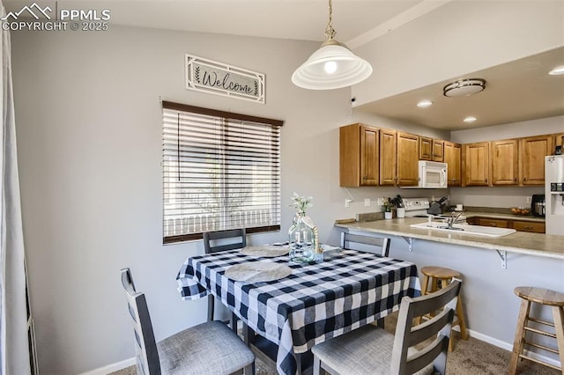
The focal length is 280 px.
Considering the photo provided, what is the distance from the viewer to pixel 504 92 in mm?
2932

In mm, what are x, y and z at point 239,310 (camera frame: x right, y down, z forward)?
(-215, 619, 1413)

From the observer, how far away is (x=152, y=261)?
2225mm

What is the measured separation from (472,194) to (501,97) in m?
2.44

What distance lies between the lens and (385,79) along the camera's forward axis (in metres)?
3.08

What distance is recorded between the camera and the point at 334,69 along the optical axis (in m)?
1.83

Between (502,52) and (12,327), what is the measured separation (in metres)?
3.69

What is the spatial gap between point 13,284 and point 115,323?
78 centimetres

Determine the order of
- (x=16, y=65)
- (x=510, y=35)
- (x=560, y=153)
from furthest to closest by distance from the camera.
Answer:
(x=560, y=153)
(x=510, y=35)
(x=16, y=65)

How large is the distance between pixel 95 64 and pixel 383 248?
2.50 m

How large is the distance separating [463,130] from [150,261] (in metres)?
5.38

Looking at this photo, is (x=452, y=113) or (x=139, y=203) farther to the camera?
(x=452, y=113)

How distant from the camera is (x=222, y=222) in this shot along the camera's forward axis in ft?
8.55

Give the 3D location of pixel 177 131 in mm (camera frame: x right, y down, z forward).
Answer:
(-869, -466, 2336)

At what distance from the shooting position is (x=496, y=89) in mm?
2820

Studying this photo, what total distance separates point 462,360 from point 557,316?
73cm

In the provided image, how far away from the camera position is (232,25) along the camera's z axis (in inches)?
95.7

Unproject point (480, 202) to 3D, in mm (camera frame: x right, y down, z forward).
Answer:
(3475, 254, 4910)

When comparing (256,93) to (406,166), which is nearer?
(256,93)

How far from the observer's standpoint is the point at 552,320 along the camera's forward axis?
82.2 inches

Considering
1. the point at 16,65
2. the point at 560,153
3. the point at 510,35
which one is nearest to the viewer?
the point at 16,65

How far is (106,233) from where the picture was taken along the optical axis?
203 cm

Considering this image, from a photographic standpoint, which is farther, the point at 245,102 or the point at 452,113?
the point at 452,113
